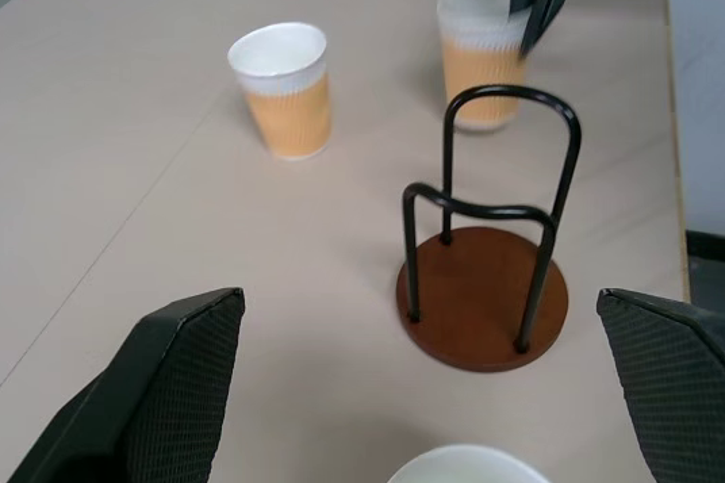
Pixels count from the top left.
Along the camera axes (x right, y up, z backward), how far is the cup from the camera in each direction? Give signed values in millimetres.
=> [-65, 154, -404]
